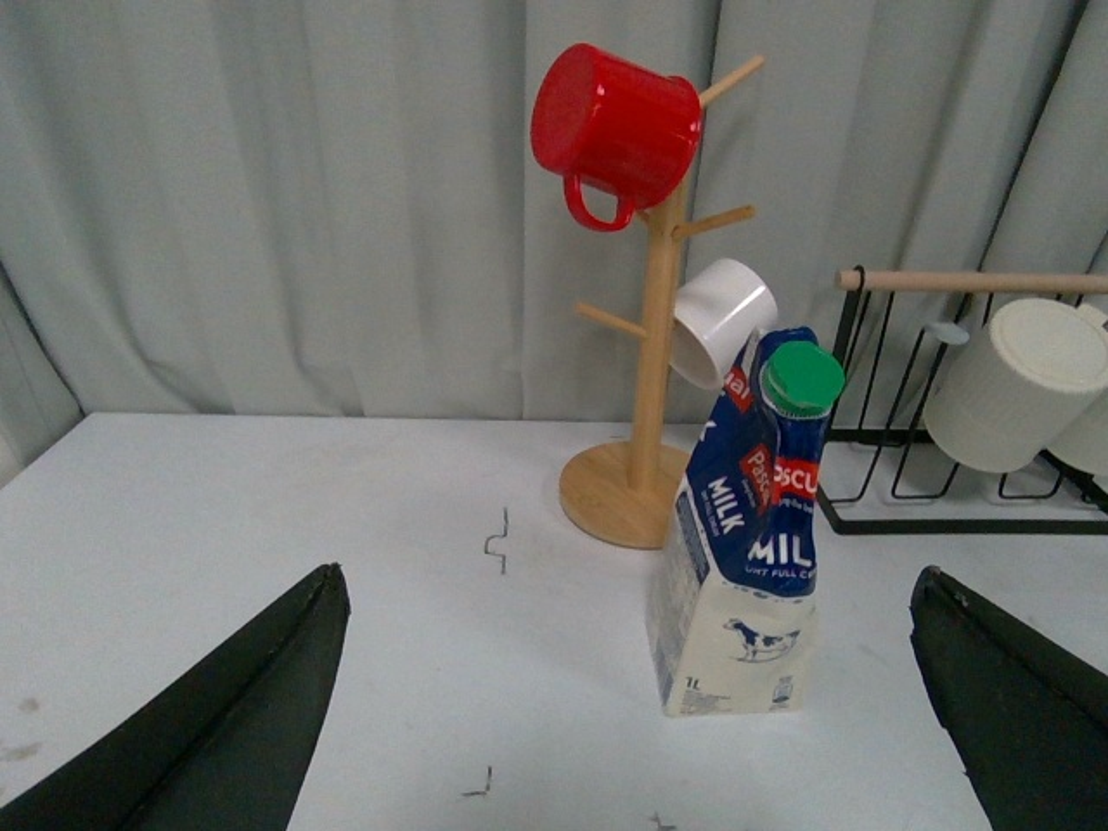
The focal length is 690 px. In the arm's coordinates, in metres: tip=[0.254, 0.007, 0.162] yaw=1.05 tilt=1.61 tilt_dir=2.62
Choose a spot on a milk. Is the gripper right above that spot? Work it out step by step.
Milk: at (745, 554)
Going straight down, the gripper lands: below the image
Gap right in the image ≈ 0.082 m
Gap up in the image ≈ 0.168 m
Image right, in the arm's axes = (cos(yaw), sin(yaw)) = (cos(1.05), sin(1.05)) = (0.498, 0.867)
Image up, in the arm's axes = (-sin(yaw), cos(yaw)) = (-0.867, 0.498)
Move = gap right · image right + gap up · image up = 0.082 · (0.498, 0.867) + 0.168 · (-0.867, 0.498) = (-0.105, 0.155) m
New position = tip + move = (0.254, 0.007) + (-0.105, 0.155) = (0.149, 0.162) m
Distance to move = √((-0.105)² + 0.155²) = 0.187 m
Lined up (within 0.02 m)? 0.187 ≥ 0.02, so no
